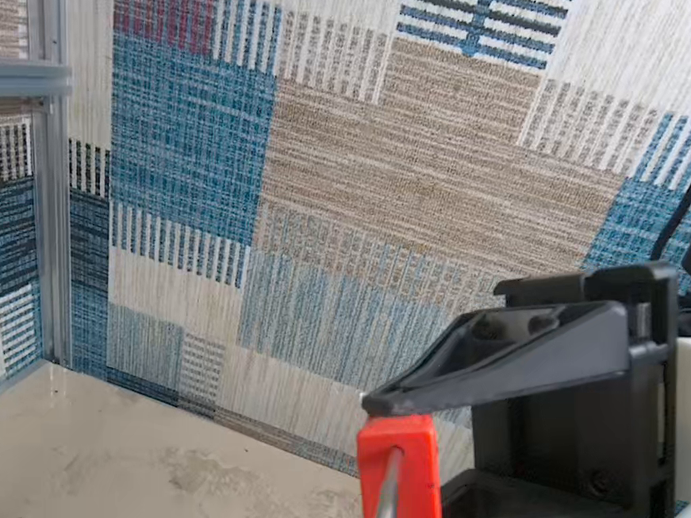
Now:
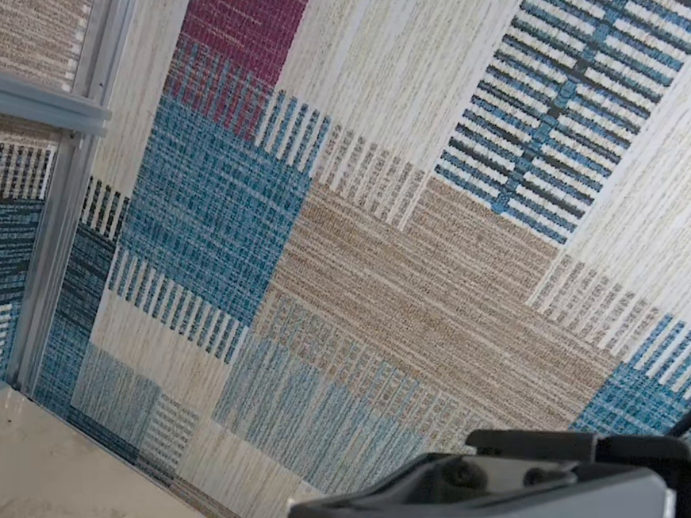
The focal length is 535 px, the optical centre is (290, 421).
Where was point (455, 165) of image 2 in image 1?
[416, 17]
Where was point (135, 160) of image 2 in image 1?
[105, 110]
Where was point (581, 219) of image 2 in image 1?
[557, 36]
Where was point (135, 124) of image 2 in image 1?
[96, 72]
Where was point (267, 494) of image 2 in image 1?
[304, 403]
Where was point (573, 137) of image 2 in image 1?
out of view
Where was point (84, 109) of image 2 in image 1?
[45, 72]
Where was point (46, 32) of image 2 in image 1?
out of view
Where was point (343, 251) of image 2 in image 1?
[322, 143]
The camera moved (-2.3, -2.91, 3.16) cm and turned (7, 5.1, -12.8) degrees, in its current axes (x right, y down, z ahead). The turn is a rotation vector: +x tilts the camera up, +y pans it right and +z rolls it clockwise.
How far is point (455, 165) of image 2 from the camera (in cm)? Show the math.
In image 1: (416, 17)
Lens distortion: small, but non-square pixels can throw off triangulation
Depth by eye ≈ 57.8 cm
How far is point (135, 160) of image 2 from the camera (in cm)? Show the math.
In image 1: (105, 110)
Lens distortion: small, but non-square pixels can throw off triangulation
Depth by eye ≈ 68.5 cm
